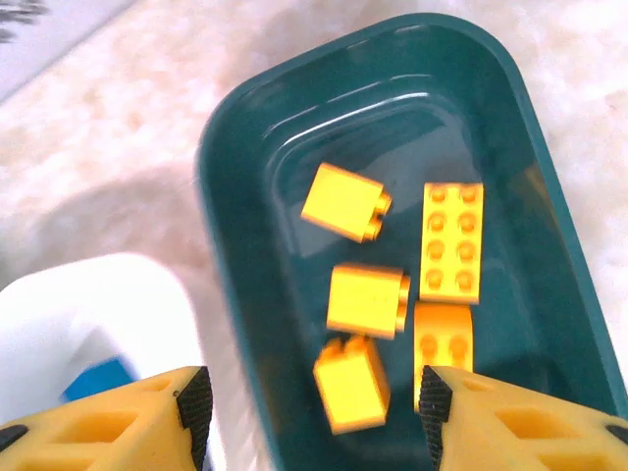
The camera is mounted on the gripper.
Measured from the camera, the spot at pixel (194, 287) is 282 millimeters away.
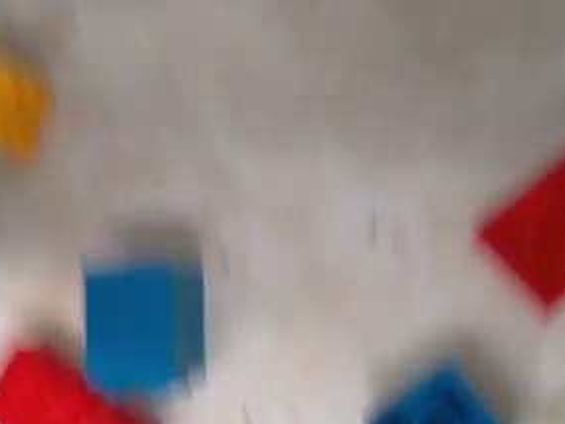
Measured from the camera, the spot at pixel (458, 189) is 262 millimeters away.
